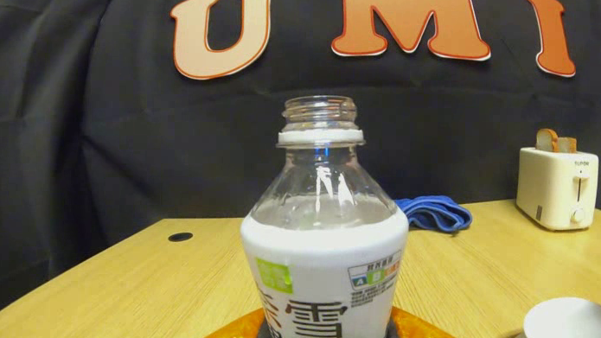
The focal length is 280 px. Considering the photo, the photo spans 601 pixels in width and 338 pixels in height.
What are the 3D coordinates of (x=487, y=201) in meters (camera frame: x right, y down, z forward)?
(0.443, 0.082, 0.546)

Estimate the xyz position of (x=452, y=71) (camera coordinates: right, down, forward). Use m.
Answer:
(0.307, -0.237, 0.477)

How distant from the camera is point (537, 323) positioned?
0.272ft

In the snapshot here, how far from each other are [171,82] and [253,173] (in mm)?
324

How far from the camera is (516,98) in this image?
0.477 meters

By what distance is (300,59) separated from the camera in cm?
52.6

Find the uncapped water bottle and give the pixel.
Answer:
(325, 288)

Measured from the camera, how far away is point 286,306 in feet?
0.264

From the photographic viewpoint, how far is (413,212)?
426mm

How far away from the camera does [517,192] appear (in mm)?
505

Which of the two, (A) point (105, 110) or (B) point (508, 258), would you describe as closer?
(B) point (508, 258)

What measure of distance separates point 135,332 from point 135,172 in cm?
52.3

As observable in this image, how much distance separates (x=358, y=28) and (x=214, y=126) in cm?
38.2

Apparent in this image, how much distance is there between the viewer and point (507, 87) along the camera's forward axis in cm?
47.1

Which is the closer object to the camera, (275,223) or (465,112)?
(275,223)

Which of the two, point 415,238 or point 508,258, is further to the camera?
point 415,238

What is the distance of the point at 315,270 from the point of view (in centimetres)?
7.2

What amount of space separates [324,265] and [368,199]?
0.090 ft
